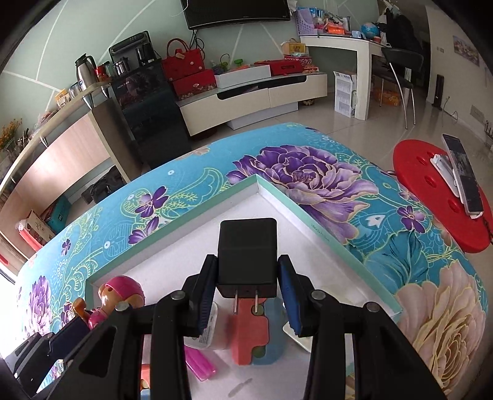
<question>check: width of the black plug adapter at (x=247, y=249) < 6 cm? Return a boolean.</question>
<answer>True</answer>
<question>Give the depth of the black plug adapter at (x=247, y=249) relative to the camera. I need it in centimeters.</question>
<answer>Maybe 11.7 cm.</answer>
